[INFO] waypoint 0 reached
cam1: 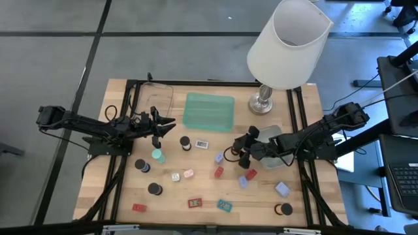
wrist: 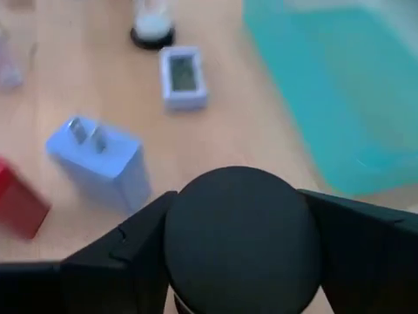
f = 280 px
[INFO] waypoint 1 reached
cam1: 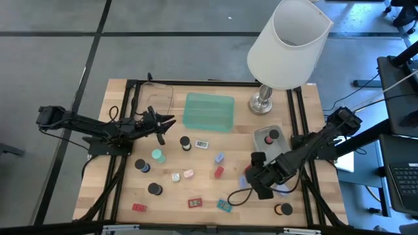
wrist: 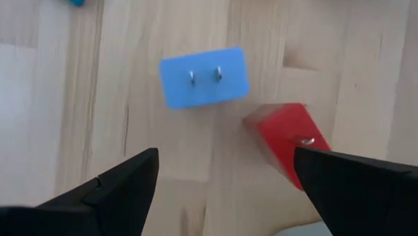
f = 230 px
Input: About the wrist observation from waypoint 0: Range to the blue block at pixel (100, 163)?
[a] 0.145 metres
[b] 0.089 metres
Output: a
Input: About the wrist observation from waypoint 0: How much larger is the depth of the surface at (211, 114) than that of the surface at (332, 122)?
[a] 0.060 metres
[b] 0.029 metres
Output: a
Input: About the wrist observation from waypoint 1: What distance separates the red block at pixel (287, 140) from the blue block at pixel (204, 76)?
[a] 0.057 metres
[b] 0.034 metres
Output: a
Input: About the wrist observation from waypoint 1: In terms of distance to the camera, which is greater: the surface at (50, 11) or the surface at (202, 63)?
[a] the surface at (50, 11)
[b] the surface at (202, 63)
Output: a
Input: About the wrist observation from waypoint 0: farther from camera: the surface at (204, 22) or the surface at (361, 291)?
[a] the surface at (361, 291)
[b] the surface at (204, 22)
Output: b
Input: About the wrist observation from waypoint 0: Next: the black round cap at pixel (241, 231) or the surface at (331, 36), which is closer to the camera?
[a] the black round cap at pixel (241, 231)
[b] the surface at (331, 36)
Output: a
